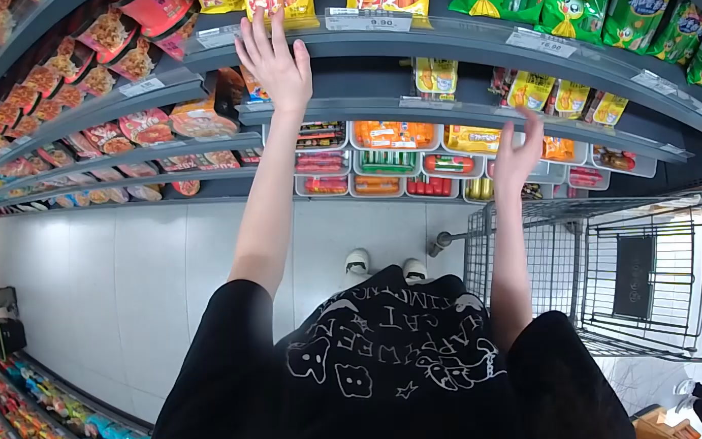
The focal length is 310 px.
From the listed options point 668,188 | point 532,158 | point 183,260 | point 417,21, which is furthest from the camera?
point 183,260

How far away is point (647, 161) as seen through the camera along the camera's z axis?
64.1cm

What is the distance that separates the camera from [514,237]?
0.39 meters

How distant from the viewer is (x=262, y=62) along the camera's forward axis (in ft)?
1.17

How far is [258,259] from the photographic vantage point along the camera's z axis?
0.33 m

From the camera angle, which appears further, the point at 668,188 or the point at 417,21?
the point at 668,188

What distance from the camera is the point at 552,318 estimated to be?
0.29 meters

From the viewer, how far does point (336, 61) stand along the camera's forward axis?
611mm

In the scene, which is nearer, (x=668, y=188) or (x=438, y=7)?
(x=438, y=7)

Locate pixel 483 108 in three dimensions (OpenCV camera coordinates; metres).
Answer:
(0.253, -0.220, 0.543)

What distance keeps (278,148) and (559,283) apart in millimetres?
987

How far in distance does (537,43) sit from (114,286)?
211.9cm

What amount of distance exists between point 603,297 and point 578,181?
16.99 inches

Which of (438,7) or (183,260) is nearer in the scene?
(438,7)

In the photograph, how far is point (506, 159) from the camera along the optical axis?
1.249 ft

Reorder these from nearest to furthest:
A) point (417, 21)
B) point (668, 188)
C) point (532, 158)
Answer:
1. point (417, 21)
2. point (532, 158)
3. point (668, 188)

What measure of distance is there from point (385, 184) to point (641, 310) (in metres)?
1.06

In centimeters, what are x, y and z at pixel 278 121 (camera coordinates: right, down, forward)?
(-9.9, -13.2, 40.2)

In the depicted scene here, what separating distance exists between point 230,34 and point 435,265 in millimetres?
1175

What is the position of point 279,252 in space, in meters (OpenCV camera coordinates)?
(-0.086, 0.038, 0.364)

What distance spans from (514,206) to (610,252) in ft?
2.44

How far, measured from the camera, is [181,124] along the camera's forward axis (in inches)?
24.09

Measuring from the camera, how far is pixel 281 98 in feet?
1.29
